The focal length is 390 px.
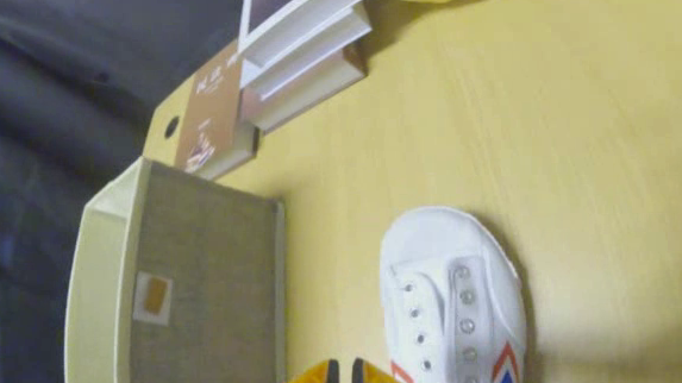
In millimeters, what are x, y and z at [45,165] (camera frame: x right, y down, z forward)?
(-801, -98, 840)

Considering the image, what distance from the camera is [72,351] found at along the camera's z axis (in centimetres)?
37.2

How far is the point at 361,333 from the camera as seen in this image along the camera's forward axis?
280 millimetres

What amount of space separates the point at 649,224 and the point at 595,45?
0.161 metres

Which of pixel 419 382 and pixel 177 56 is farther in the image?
pixel 177 56

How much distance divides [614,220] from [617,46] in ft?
0.509

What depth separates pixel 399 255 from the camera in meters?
0.242

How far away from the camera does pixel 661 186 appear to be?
176 millimetres

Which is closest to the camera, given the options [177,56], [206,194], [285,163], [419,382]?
[419,382]

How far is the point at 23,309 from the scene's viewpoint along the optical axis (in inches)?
26.21

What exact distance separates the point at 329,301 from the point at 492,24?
0.316 metres

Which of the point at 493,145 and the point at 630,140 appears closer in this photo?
the point at 630,140

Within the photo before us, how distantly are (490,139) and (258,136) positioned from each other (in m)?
0.294

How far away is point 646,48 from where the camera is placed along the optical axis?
20.2 cm

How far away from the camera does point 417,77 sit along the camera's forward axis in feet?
1.120

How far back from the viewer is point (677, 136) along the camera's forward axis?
175 mm

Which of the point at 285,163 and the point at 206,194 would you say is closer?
the point at 206,194

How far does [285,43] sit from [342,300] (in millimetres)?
288

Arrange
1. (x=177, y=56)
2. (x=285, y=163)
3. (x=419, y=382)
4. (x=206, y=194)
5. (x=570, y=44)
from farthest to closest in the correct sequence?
1. (x=177, y=56)
2. (x=285, y=163)
3. (x=206, y=194)
4. (x=570, y=44)
5. (x=419, y=382)

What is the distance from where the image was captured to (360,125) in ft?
1.200

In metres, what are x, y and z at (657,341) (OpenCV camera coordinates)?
(0.176, 0.091, 0.147)

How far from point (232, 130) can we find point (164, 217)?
202 millimetres

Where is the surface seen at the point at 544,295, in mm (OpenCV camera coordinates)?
(122, 70, 204)
